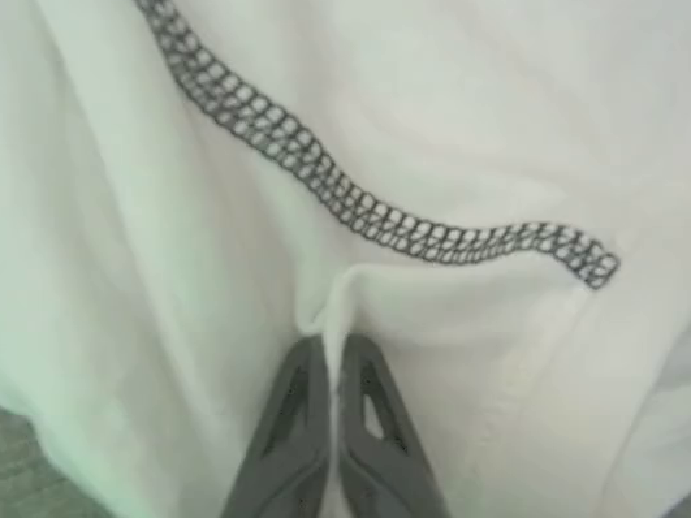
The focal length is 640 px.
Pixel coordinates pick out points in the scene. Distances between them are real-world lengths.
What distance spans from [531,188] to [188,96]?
0.207 ft

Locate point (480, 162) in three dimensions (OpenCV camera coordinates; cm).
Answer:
(2.5, -1.8, 11.8)

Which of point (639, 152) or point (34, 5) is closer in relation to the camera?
point (34, 5)

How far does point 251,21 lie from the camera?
0.104m

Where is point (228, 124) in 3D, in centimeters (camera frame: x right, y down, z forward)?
(-1.9, -2.2, 10.3)

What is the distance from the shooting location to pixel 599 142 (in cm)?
12.8

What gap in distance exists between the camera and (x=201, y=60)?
10.2cm

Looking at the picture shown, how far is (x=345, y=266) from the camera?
109 millimetres

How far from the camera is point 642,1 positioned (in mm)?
136

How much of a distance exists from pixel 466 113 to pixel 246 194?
44mm

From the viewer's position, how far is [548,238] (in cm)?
11.6

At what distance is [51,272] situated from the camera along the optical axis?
88 millimetres

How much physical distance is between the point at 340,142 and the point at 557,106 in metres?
0.046

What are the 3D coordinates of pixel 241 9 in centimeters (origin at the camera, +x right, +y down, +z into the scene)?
(-1.7, -4.0, 10.3)

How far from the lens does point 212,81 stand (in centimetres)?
10.2

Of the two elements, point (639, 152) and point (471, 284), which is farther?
point (639, 152)

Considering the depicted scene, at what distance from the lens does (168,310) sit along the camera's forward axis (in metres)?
0.093

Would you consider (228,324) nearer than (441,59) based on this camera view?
Yes

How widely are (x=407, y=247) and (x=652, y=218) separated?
0.055 meters

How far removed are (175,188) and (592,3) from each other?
3.69 inches
